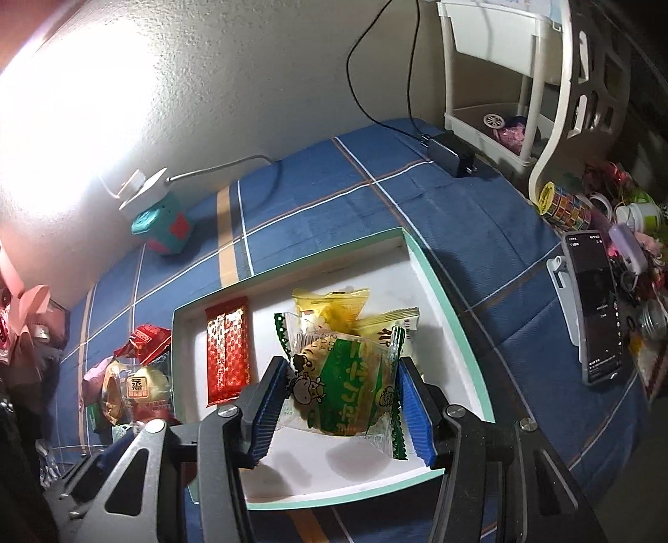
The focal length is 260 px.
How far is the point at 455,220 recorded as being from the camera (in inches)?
11.38

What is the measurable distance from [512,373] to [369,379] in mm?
182

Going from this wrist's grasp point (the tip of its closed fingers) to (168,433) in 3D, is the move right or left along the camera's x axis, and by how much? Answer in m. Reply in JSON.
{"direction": "left", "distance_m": 0.057}

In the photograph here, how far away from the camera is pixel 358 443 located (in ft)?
0.657

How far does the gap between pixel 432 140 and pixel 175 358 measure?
45.7cm

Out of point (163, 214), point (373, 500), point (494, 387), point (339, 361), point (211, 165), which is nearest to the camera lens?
point (339, 361)

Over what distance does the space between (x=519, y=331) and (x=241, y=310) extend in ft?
0.998

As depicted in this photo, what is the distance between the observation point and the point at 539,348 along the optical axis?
0.655 feet

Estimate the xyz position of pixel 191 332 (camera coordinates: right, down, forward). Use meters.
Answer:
(-0.188, 0.049, 0.286)

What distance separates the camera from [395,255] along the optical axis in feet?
0.915

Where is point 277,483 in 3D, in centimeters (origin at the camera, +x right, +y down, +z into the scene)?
(-5.9, 18.3, 19.2)

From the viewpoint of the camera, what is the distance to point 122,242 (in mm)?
392

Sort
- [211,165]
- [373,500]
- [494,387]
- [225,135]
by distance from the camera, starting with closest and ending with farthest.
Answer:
1. [373,500]
2. [494,387]
3. [225,135]
4. [211,165]

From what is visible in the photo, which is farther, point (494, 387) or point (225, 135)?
point (225, 135)

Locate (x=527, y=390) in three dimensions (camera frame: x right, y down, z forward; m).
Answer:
(0.183, 0.094, 0.185)

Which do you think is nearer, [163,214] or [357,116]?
[163,214]

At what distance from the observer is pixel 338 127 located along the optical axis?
0.415m

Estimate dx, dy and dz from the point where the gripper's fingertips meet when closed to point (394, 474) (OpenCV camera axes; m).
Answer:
(0.048, 0.122, 0.052)

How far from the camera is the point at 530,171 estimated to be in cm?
31.5

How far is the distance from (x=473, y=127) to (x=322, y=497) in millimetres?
696

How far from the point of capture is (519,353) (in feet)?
0.668

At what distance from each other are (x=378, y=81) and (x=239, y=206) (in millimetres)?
350

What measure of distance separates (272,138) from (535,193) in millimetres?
449

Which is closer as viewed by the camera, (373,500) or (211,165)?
(373,500)

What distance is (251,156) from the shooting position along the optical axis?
0.401m

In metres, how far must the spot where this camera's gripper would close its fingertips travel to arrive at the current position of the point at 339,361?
0.022

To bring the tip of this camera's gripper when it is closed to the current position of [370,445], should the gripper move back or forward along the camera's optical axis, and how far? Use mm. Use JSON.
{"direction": "forward", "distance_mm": 68}
